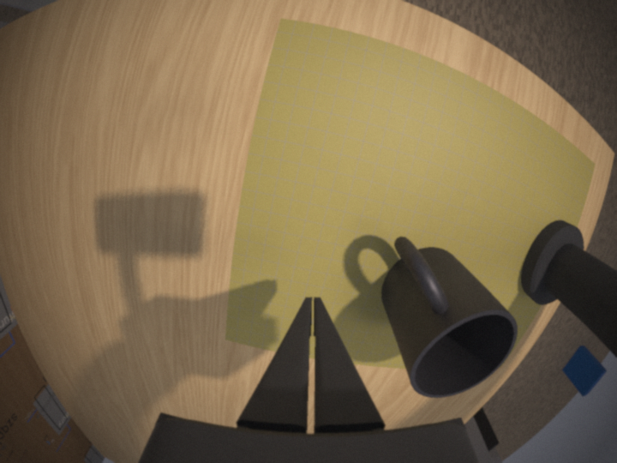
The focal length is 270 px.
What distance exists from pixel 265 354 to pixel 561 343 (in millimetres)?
2813

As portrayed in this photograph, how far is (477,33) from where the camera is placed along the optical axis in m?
0.821

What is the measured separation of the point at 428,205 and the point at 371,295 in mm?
86

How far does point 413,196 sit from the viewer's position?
0.183 m

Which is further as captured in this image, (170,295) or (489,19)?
(489,19)

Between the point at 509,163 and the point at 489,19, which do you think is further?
the point at 489,19

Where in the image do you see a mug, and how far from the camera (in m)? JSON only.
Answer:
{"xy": [426, 325], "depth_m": 0.131}

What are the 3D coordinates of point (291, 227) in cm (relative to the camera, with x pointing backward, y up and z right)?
(-19.3, 0.3, -1.2)

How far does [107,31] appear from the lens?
13.6cm

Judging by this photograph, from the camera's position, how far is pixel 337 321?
0.725 ft

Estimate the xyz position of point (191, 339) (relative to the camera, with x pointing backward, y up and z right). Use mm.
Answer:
(-237, -110, -119)

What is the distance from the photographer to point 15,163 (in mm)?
174

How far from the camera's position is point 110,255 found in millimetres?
208

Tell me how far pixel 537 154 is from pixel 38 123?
19.41 inches

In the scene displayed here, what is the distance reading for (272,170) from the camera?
0.588 feet

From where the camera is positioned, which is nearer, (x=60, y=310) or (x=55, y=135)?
(x=55, y=135)

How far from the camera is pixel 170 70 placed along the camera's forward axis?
154 millimetres

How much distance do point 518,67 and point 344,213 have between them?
0.651 feet
